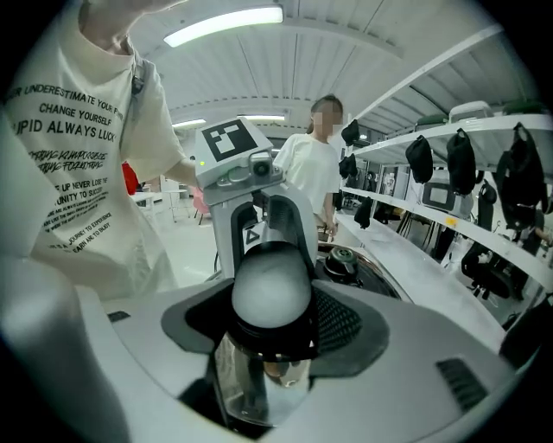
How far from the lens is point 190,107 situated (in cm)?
256.9

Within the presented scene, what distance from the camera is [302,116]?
129.19 inches

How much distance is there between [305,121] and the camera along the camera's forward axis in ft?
11.898

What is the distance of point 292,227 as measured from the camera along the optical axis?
158 mm

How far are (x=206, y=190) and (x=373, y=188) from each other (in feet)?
9.139

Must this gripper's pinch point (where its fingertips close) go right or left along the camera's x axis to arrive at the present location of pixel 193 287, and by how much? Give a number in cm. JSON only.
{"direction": "left", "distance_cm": 4.2}

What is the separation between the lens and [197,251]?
172.5 cm

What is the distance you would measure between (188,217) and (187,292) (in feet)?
11.324

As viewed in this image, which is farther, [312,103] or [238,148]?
[312,103]

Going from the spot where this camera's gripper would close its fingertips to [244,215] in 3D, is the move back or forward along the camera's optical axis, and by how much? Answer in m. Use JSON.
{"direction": "forward", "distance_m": 0.053}

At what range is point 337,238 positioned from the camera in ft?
8.215

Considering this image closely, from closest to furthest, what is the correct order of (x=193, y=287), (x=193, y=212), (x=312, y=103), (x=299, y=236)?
(x=193, y=287), (x=299, y=236), (x=312, y=103), (x=193, y=212)

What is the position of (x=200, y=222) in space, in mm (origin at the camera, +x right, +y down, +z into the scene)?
(-1598, 116, 2646)

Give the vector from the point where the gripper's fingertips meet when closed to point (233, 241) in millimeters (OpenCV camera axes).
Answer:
(-34, -28, 23)

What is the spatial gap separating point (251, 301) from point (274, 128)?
5.503 meters

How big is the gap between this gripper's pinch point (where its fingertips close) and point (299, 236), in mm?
55

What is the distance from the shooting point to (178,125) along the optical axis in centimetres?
305.5

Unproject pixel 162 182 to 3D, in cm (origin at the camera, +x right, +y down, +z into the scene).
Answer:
(-416.9, -131.7, 390.7)

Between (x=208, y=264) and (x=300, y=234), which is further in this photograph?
(x=208, y=264)

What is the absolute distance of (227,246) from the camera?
12.6cm

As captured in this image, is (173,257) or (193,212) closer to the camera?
(173,257)

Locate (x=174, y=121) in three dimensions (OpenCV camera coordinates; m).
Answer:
(-3.167, -3.045, 2.973)

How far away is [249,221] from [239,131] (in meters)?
0.117

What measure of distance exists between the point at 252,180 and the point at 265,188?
1.9cm

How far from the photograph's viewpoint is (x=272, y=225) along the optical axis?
195 millimetres

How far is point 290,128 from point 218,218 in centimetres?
536.6

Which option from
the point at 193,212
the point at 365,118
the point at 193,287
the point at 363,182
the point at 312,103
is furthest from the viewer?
the point at 363,182
